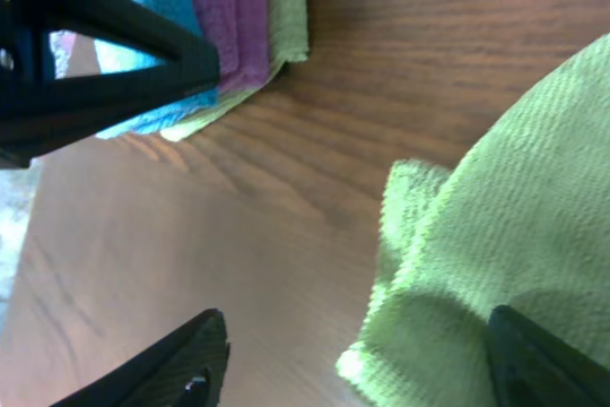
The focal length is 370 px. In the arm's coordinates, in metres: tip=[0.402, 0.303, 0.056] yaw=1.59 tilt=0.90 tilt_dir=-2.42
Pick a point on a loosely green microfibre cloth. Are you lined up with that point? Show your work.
Loosely green microfibre cloth: at (561, 231)
Going straight down, the gripper lands at: (350, 336)
Gap right in the image: about 0.048 m
Gap up in the image: about 0.026 m
Image right, in the arm's axes = (cos(yaw), sin(yaw)) = (cos(1.59), sin(1.59)) = (-0.019, 1.000)
Image up, in the arm's axes = (-sin(yaw), cos(yaw)) = (-1.000, -0.019)
Move = gap right * image right + gap up * image up = 0.048 * (-0.019, 1.000) + 0.026 * (-1.000, -0.019) = (-0.027, 0.048) m
New position = tip + move = (0.402, 0.303) + (-0.027, 0.048) = (0.375, 0.351) m
Distance to move = sqrt((-0.027)^2 + 0.048^2) = 0.055 m
Lined up (within 0.02 m)? 0.055 >= 0.02, so no
